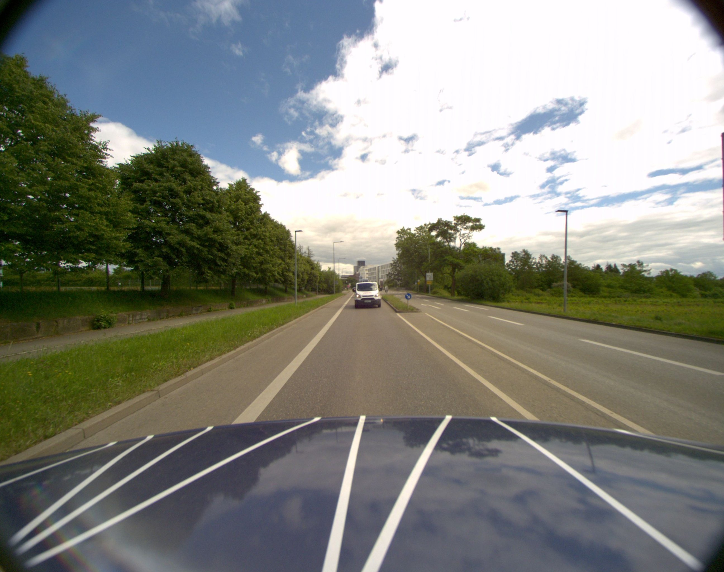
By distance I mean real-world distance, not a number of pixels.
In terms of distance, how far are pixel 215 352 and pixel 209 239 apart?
1258 centimetres

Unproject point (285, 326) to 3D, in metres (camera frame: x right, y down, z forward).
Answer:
(-3.29, 1.60, 10.67)

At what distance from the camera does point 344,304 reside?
24.6 m

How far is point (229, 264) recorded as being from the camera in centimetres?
1891

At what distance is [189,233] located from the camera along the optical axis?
1582 centimetres

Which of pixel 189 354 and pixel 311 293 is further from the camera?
pixel 311 293

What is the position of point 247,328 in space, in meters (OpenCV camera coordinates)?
(-4.29, 1.47, 9.41)

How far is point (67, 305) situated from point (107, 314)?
1.67 m

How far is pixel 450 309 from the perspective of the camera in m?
17.2

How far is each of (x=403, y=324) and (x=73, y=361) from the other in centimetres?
930

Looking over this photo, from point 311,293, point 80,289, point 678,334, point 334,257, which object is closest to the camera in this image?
point 678,334

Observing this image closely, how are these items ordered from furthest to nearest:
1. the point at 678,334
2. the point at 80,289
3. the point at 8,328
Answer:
the point at 80,289 > the point at 8,328 > the point at 678,334

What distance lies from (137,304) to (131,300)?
2.27 ft

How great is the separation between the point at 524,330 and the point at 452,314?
511 cm

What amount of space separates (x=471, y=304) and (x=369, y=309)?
9526 mm

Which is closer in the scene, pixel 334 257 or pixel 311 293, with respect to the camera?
pixel 334 257

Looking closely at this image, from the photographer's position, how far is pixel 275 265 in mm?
27438

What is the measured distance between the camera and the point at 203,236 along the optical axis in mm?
16193

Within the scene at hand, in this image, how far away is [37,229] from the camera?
10013 millimetres

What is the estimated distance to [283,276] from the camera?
3405 centimetres

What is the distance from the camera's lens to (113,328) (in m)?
12.4

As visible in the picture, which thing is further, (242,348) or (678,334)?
(678,334)

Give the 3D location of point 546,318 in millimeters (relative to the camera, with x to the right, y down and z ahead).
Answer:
(9273, 1505, 12898)
